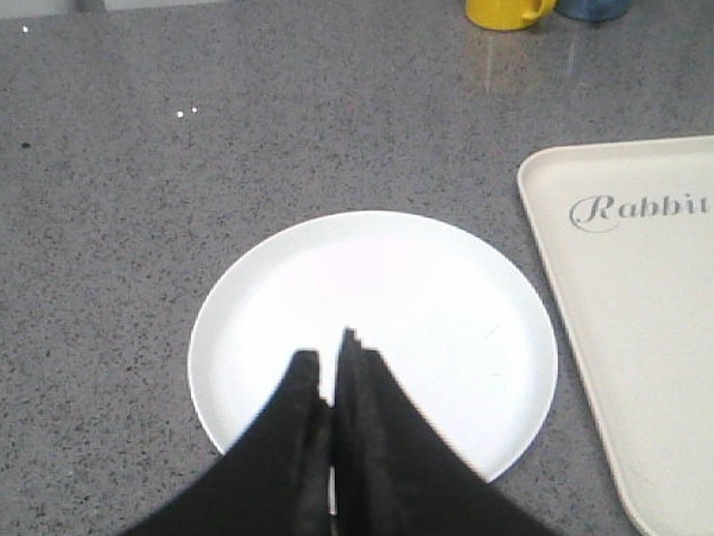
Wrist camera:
Camera-to-surface at (70, 504) range?
=> 12.6 in.
Give the depth of the surface at (173, 4) relative to the camera.
=> 25.9 in.
Length of the straight line joining the surface at (301, 454) and the surface at (173, 4)?
=> 26.1 in.
How much farther than the surface at (98, 292) is the surface at (159, 186) from the camera?
=> 2.5 in.
Find which of the surface at (269, 173) and the surface at (359, 503) lies farther from the camera.
=> The surface at (269, 173).
need distance the surface at (359, 503) to the surface at (98, 292)
=> 14.1 in.
In the actual world, the surface at (159, 186) is how far from the surface at (269, 173)?
=> 3.0 in.
How far is the surface at (301, 454) from me, looking through this camera?
=> 3.2 in.
